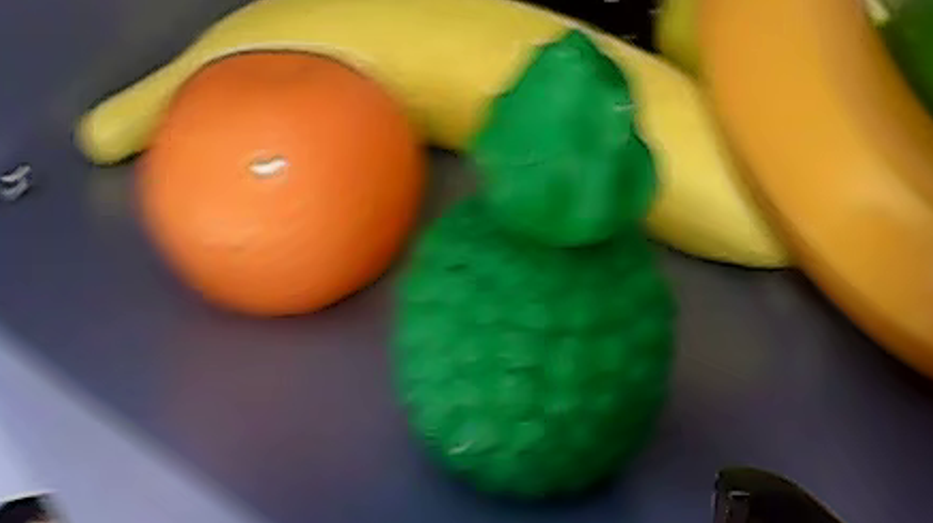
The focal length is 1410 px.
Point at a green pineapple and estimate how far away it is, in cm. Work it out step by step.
Position in the image: (532, 338)
Endpoints: (534, 56), (534, 496)
Span in the image = 496 - 56 = 440 px
Physical span: about 6.5 cm
Distance from the camera = focal length * physical span / span in the image = 1410 * 6.5 / 440 = 20.8 cm
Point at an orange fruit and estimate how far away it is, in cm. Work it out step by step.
Position in the image: (280, 176)
Endpoints: (217, 304), (345, 64)
Span in the image = sqrt((345 - 217)^2 + (304 - 64)^2) = 272 px
Physical span: about 5.2 cm
Distance from the camera = focal length * physical span / span in the image = 1410 * 5.2 / 272 = 27.0 cm
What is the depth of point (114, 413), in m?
0.246
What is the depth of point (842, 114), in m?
0.256
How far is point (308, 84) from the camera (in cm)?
26.3
